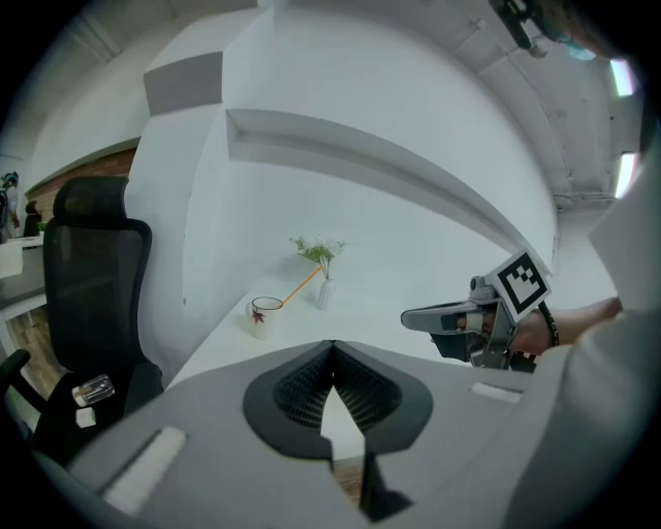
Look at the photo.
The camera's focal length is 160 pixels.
1. Find out if the cup near (262, 314) is farther than 40 cm from the camera
True or false?
false
2. If I'm looking through this camera, how far away is the spot at pixel (371, 128) (centimeters)? A rough figure will do.
It's 47 cm away.
3. What's the spatial distance between the cup near (262, 314) and the spot at pixel (234, 224) (centimeters)? A rough figure will do.
Roughly 45 cm in a straight line.
4. Camera distance of the spot at pixel (259, 182) (centimeters)? A rough figure will do.
About 58 cm.
